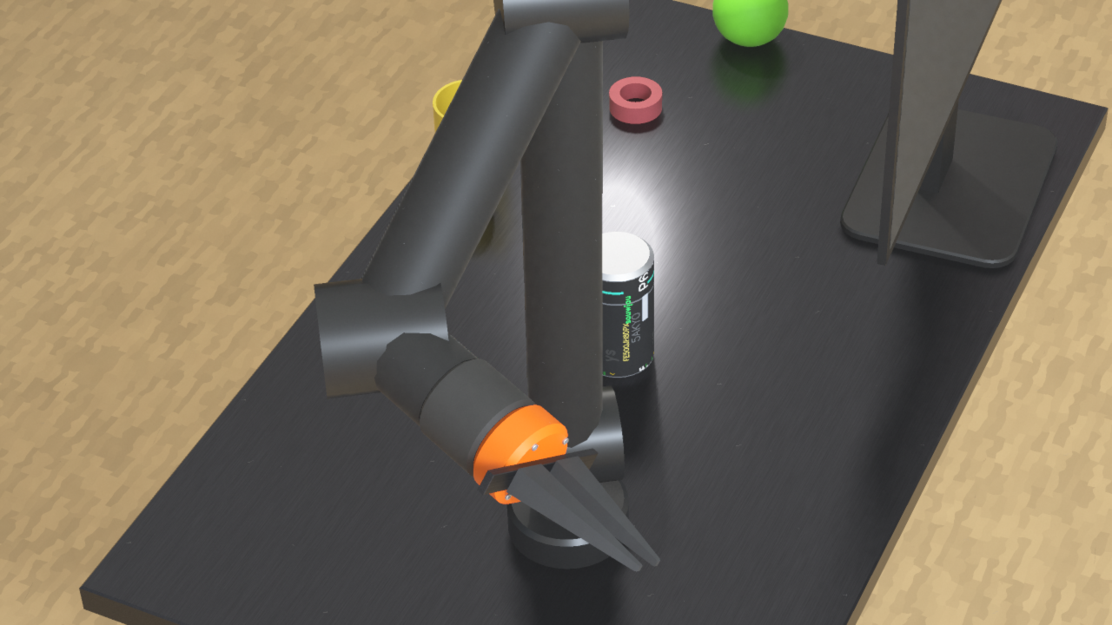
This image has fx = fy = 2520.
Relative to the camera, pixel 480,428 sits at a depth of five feet.
The distance from the camera to pixel 915,101 is seven feet.
The camera depth at the can at 627,305 is seven feet.
The depth of pixel 1055,236 is eleven feet.
The camera sees pixel 599,3 at a depth of five feet.
Of the two, pixel 147,624 and pixel 1026,219, the one nearest the camera is pixel 147,624.
From where the picture was taken, pixel 640,292 is about seven feet away.
